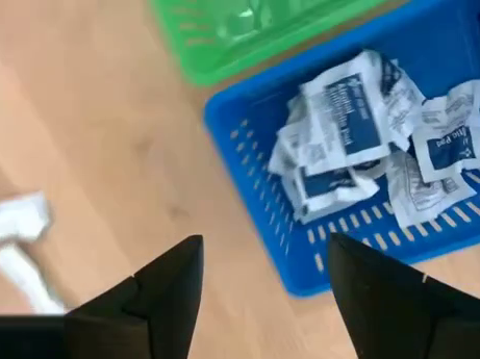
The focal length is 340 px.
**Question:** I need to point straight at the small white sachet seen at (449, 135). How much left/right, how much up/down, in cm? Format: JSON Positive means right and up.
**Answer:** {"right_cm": 10.8, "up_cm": 1.9}

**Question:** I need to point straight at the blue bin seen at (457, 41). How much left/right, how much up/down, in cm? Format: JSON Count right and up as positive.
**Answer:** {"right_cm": 10.9, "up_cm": 6.7}

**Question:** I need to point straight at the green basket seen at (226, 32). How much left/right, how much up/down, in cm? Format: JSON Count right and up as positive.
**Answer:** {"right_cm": -1.3, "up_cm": 7.2}

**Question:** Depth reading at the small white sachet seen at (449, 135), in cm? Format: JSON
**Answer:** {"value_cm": 18.2}

